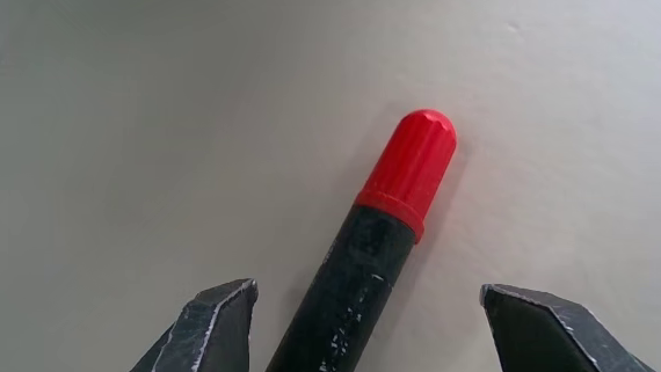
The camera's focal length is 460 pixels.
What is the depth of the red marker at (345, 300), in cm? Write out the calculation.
Actual size: about 1.8 cm
Edges: (312, 284), (378, 317)
Apparent size = sqrt((378 - 312)^2 + (317 - 284)^2) = 74 px
Distance from the camera = focal length * actual size / apparent size = 460 * 1.8 / 74 = 11.2 cm
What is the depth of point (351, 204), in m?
0.129
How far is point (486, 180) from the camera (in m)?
0.130
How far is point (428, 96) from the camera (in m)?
0.138
